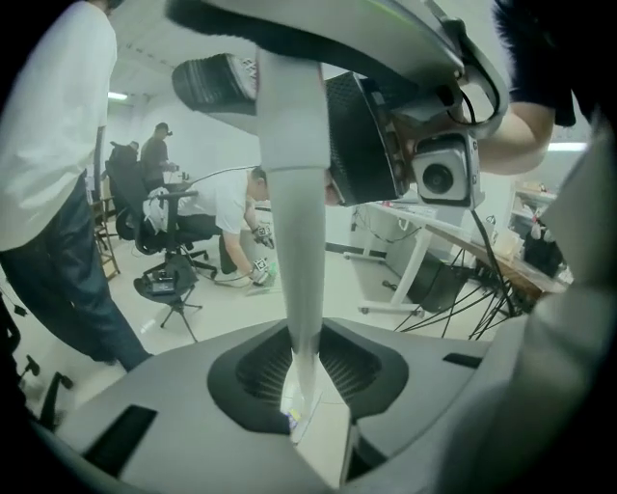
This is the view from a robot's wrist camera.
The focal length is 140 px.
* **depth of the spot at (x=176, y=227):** 0.78 m.
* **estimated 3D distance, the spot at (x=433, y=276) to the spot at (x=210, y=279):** 1.83 m.
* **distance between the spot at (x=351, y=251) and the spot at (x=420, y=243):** 1.16 m.
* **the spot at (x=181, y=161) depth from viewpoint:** 1.79 m.
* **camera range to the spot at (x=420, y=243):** 0.79 m.
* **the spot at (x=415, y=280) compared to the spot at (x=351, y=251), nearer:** The spot at (x=415, y=280).
